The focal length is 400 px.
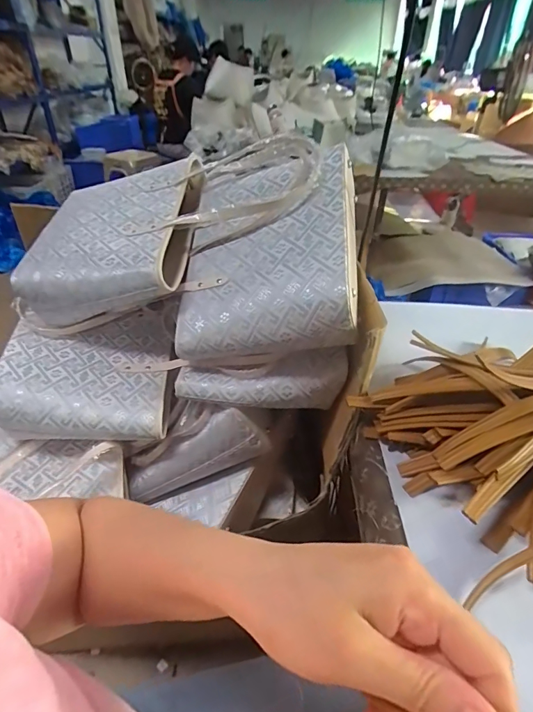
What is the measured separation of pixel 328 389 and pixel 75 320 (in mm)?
440

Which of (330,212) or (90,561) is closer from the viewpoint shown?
(90,561)

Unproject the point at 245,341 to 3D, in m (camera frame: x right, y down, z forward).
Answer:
(-0.029, -0.021, 0.564)

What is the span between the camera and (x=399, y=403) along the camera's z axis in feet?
1.72

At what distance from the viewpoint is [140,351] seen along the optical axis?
0.70m

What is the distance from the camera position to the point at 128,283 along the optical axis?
22.83 inches

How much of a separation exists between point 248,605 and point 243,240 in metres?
0.53

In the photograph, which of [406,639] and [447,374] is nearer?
[406,639]

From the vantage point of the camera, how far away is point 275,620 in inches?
6.76

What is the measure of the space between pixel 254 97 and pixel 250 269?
189.3 centimetres

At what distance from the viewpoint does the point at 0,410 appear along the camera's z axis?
597 millimetres

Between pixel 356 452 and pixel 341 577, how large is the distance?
1.272ft

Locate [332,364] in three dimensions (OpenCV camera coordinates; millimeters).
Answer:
(104, 14, 622)

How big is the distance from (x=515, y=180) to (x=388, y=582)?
180.2 cm

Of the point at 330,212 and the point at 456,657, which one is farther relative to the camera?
the point at 330,212

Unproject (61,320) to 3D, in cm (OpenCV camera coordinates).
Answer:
(-34.6, -5.9, 67.4)

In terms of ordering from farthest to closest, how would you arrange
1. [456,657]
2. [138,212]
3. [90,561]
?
1. [138,212]
2. [90,561]
3. [456,657]

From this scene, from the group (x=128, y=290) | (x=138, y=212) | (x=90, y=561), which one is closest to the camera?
(x=90, y=561)

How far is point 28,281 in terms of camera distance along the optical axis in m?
0.63

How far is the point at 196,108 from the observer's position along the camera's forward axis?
203.4 cm

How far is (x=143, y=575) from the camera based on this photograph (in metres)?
0.26

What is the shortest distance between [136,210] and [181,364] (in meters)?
0.28

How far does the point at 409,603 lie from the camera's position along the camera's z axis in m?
0.16
